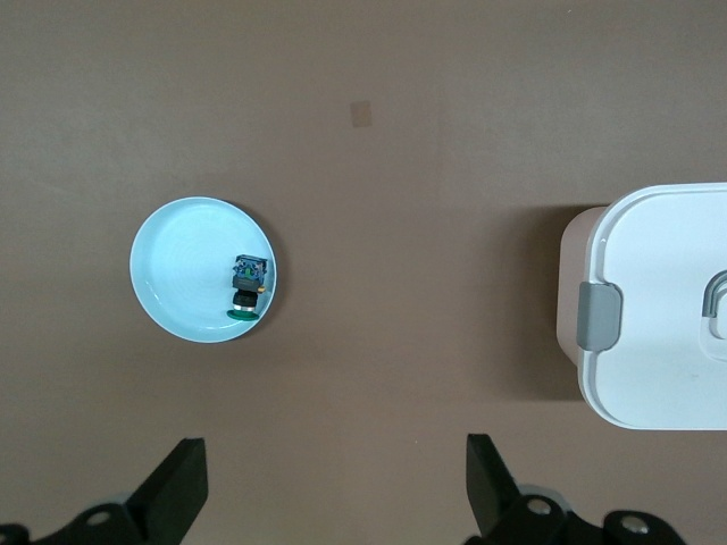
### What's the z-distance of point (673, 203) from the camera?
0.381 m

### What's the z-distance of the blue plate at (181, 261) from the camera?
0.564 m

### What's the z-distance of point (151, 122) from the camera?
0.537 m

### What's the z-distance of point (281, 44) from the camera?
0.516 m

